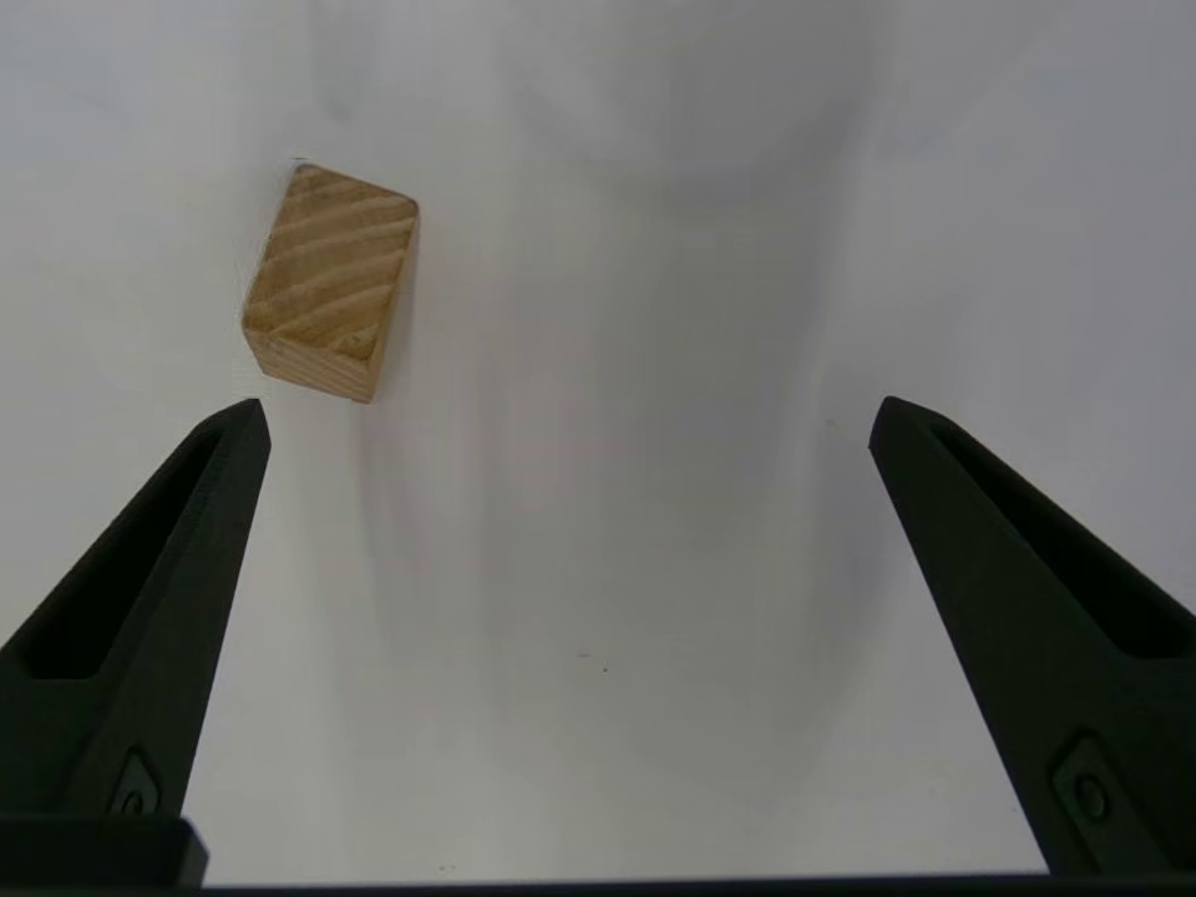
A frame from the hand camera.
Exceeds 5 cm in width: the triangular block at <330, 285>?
no
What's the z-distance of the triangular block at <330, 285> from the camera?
155 mm
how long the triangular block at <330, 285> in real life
45 mm
